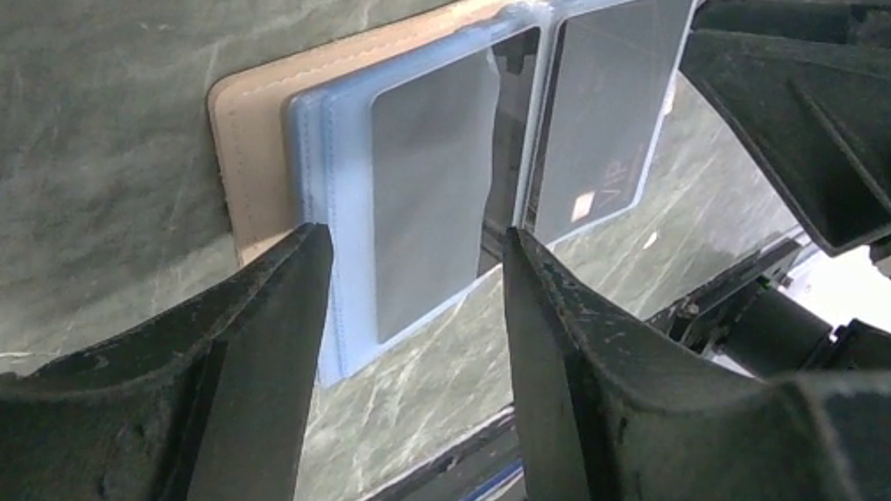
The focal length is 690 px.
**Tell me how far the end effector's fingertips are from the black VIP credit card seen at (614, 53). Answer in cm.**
8.3

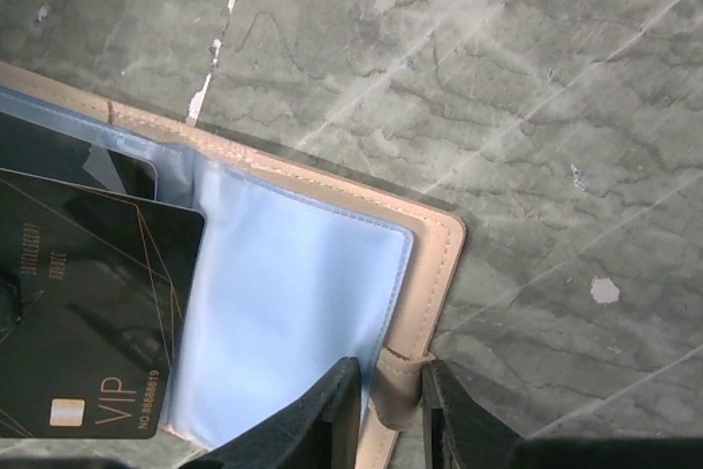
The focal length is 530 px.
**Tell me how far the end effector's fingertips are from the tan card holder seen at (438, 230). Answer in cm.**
3.9

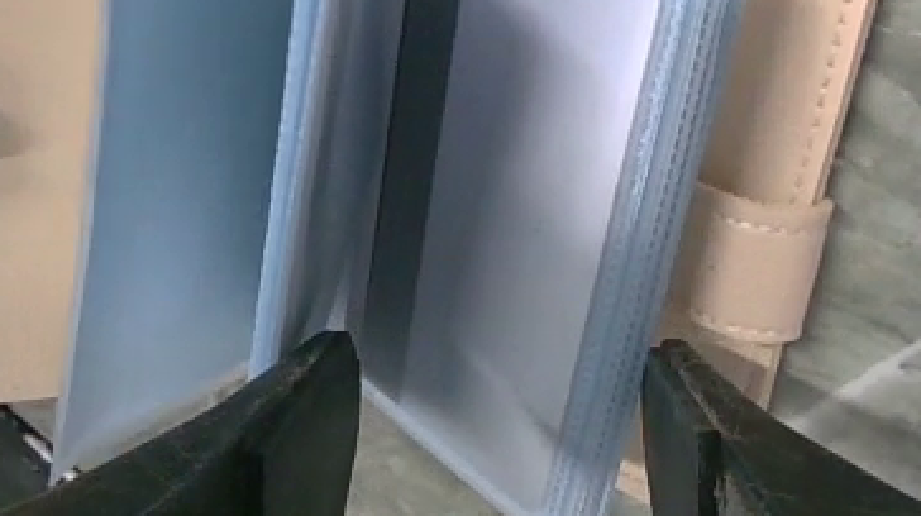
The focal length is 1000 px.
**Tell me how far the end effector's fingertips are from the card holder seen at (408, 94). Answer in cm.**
4.1

